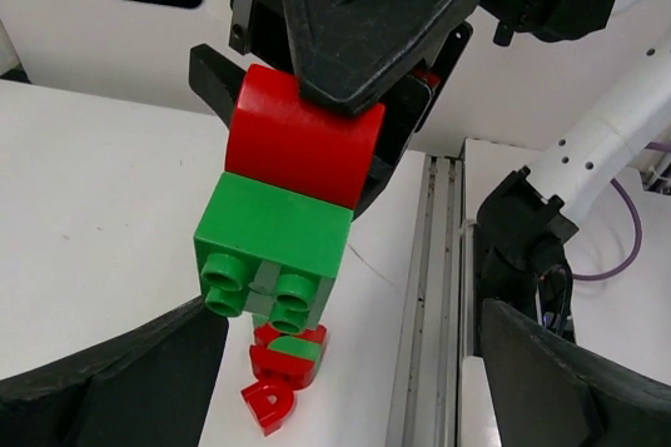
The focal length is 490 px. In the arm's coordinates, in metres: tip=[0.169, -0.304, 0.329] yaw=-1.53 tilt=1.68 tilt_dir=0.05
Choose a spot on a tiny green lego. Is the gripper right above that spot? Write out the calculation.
Tiny green lego: at (258, 226)
Spot straight below the gripper: (350, 309)
Error right in the image ~ -0.023 m
Error up in the image ~ -0.014 m (measured in the arm's xy plane; from this camera angle, the point appears above the landing spot)
Image right, in the arm's axes = (cos(yaw), sin(yaw)) = (cos(-1.53), sin(-1.53)) = (0.041, -0.999)
Image up, in the arm's axes = (-sin(yaw), cos(yaw)) = (0.999, 0.041)
Move = error right * image right + error up * image up = -0.023 * (0.041, -0.999) + (-0.014) * (0.999, 0.041) = (-0.015, 0.022) m
Target = tip + move = (0.169, -0.304) + (-0.015, 0.022) = (0.154, -0.282) m
Length of the move = sqrt((-0.015)**2 + 0.022**2) = 0.027 m
Lined up (within 0.02 m)? 0.027 >= 0.02, so no
